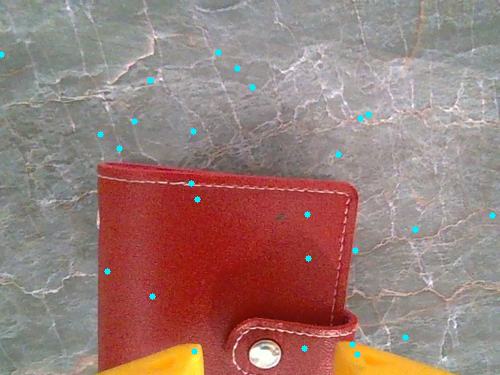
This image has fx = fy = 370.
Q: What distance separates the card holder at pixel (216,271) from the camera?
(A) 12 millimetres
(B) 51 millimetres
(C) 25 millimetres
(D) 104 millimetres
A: (D)
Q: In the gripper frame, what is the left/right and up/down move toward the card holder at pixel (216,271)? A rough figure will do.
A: 15 millimetres left, 14 millimetres up
